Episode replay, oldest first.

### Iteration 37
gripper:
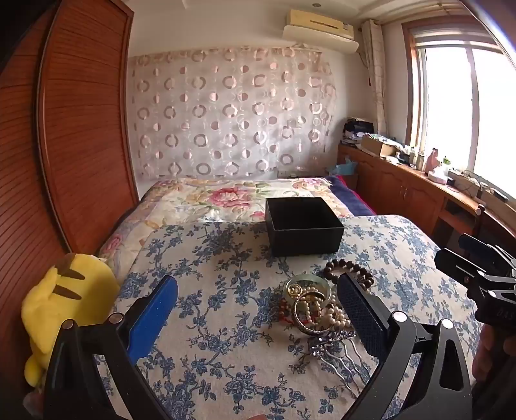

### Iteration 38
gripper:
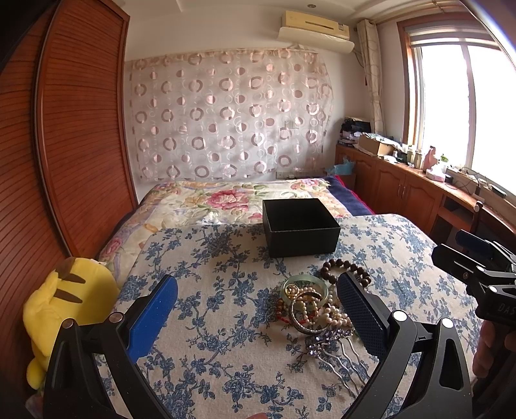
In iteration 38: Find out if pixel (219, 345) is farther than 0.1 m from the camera yes
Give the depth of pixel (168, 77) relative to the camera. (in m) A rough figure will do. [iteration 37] The distance from the camera to pixel (168, 77) is 1.5 m.
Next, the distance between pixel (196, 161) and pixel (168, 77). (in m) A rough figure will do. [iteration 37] From pixel (196, 161) to pixel (168, 77) it is 1.0 m.
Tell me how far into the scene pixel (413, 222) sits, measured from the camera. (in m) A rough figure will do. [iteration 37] The camera's distance to pixel (413, 222) comes out to 1.2 m.
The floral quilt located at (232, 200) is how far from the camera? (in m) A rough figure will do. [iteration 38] The floral quilt located at (232, 200) has a depth from the camera of 1.3 m.
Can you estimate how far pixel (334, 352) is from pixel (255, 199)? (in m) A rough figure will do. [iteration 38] Straight-line distance, pixel (255, 199) to pixel (334, 352): 1.1 m.
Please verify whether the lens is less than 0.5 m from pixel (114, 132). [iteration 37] no
